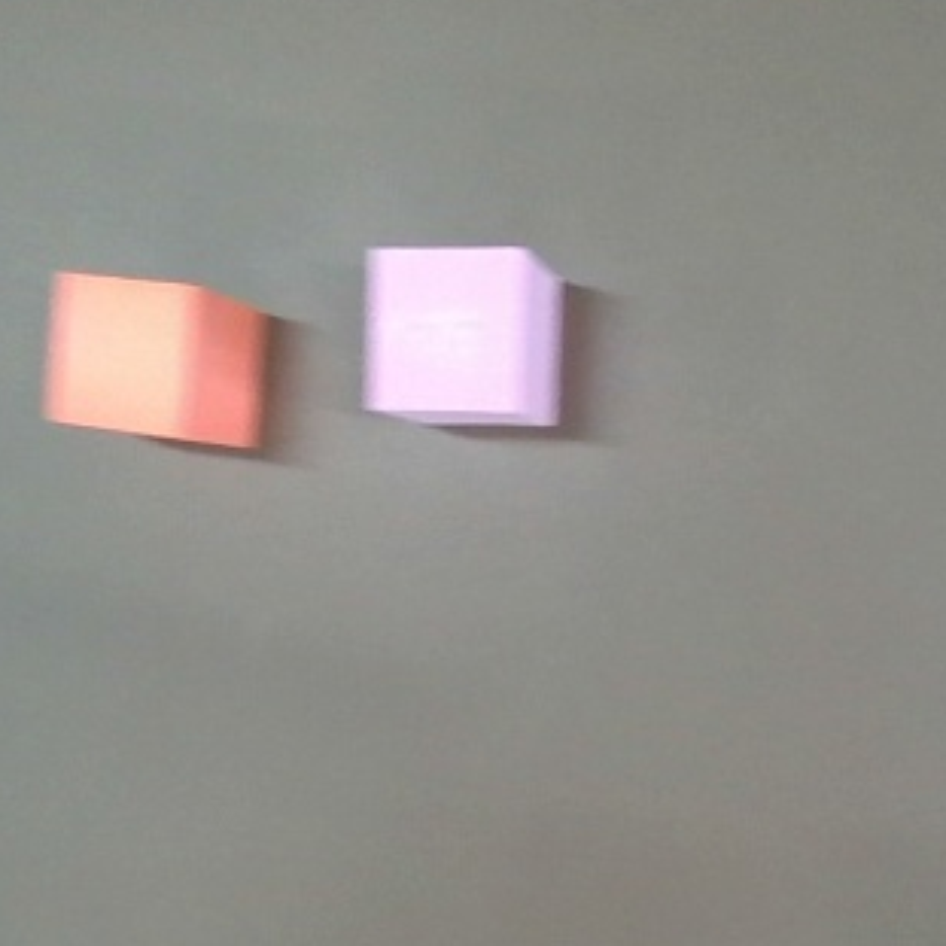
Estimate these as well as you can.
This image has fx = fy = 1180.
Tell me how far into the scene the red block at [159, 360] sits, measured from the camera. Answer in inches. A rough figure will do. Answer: 19 in
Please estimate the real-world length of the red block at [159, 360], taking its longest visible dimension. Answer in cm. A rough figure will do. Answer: 9 cm
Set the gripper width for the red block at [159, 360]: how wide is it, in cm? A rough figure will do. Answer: 6 cm
